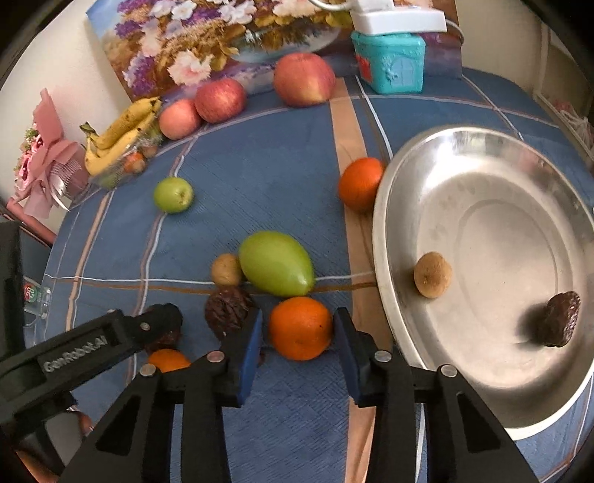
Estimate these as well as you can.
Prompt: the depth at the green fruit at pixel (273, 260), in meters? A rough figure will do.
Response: Maybe 0.13 meters.

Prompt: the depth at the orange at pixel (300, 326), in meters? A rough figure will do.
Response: Maybe 0.11 meters.

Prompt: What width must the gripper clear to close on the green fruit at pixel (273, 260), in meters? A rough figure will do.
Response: Maybe 0.04 meters.

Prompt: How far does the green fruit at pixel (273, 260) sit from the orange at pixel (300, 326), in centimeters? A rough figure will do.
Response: 4 centimeters

